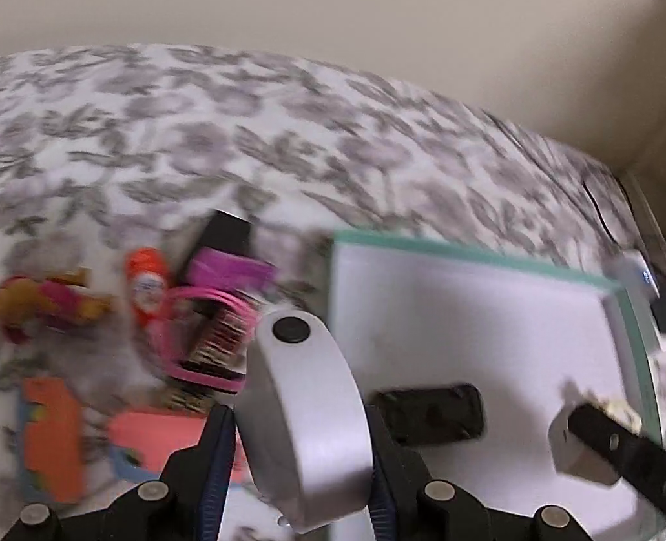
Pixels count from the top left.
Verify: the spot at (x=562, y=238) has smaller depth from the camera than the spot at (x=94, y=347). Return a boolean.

False

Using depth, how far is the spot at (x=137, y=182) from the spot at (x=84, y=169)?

My estimate is 54 mm.

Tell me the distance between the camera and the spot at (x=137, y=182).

Roughly 273 mm.

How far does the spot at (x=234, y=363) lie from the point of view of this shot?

I'd say 209 mm.

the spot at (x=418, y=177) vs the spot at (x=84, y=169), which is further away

The spot at (x=418, y=177), it's more distant.

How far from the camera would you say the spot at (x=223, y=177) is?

Maybe 295 mm.

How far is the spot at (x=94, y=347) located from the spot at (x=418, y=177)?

The distance is about 291 mm.

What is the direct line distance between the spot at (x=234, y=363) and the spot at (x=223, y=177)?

Approximately 154 mm.

